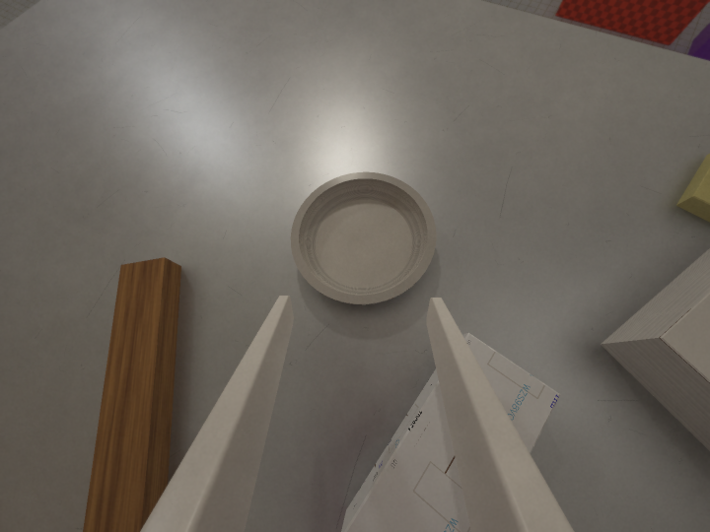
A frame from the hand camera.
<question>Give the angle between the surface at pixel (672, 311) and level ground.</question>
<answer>90 deg</answer>
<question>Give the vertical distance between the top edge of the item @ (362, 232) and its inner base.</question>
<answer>1.2cm</answer>
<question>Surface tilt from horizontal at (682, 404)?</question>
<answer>90 deg</answer>
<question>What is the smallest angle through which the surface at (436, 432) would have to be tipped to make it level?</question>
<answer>0 deg</answer>
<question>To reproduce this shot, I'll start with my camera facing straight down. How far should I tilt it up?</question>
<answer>20 deg</answer>
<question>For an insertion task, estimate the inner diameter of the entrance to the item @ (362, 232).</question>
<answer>7.5cm</answer>
